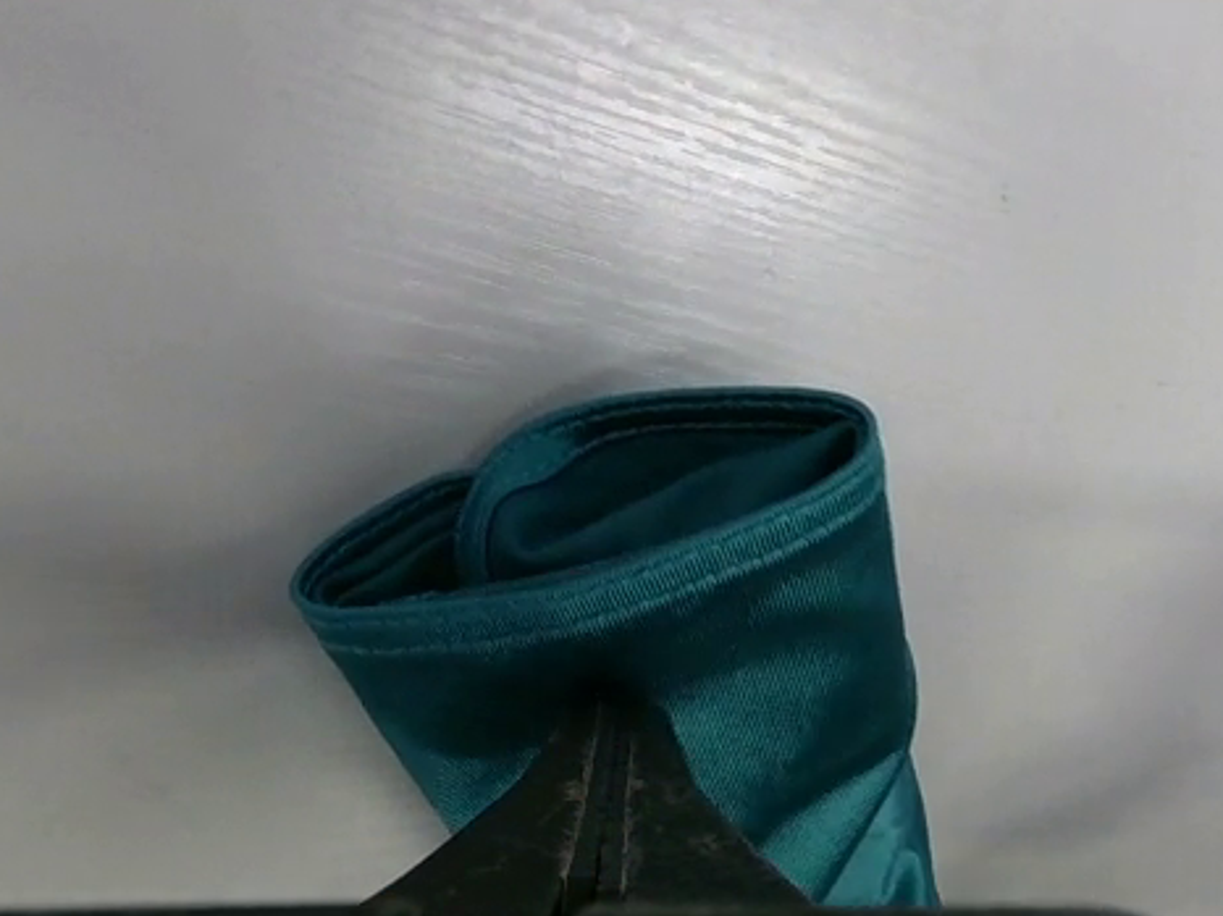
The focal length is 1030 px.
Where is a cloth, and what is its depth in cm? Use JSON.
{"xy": [681, 549], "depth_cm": 13.6}
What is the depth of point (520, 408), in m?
0.154
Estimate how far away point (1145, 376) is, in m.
0.217
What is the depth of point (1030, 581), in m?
0.231
